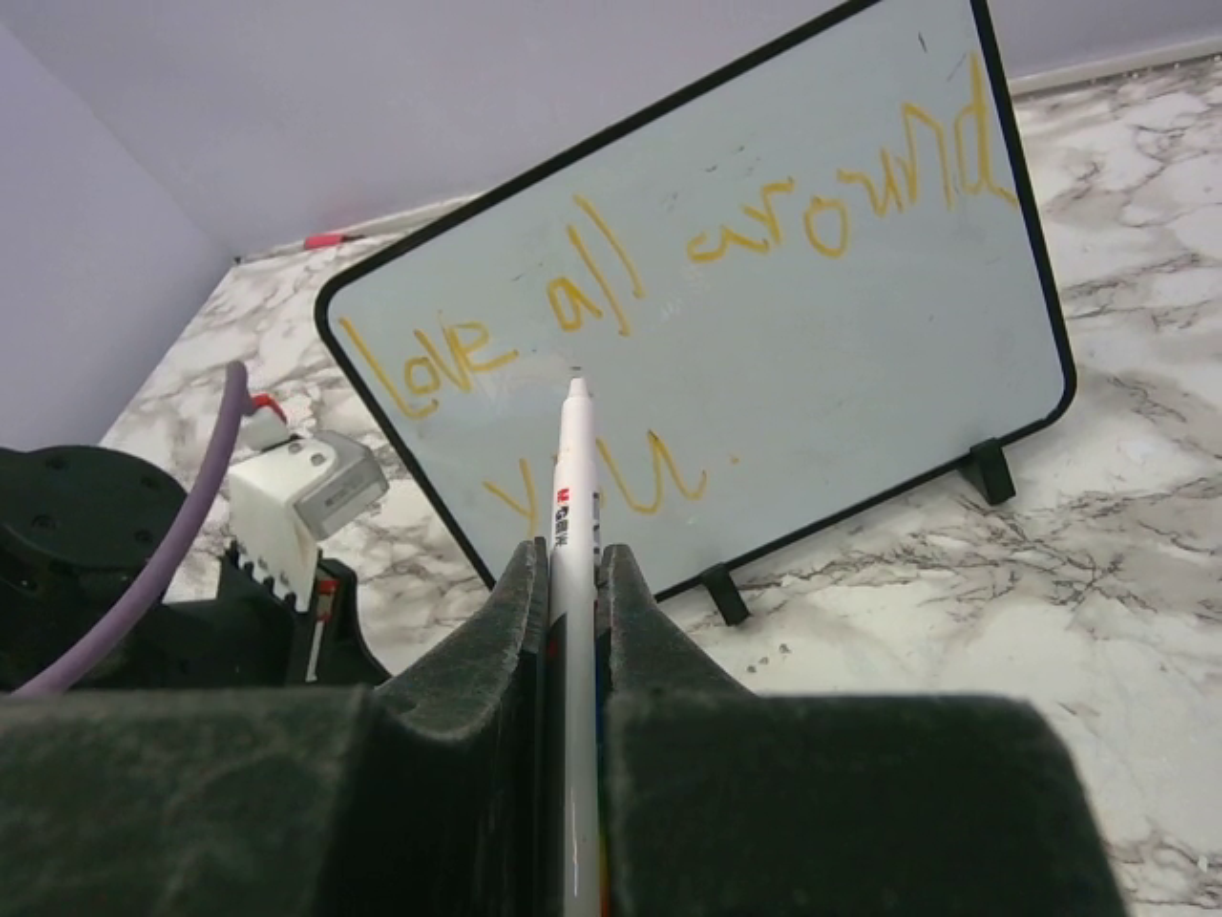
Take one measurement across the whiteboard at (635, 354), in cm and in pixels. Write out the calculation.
Real size ≈ 29.5 cm
Opposite edges: (405, 458), (1026, 178)
Size in the image = sqrt((1026 - 405)^2 + (458 - 178)^2) = 681 px
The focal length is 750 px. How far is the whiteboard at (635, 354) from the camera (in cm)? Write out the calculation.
Depth = focal length * real size / size in the image = 750 * 29.5 / 681 = 32.5 cm
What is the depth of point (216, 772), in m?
0.032
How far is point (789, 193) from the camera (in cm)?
30.7
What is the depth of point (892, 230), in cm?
31.5
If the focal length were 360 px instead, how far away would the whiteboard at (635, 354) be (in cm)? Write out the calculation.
Depth = focal length * real size / size in the image = 360 * 29.5 / 681 = 15.6 cm
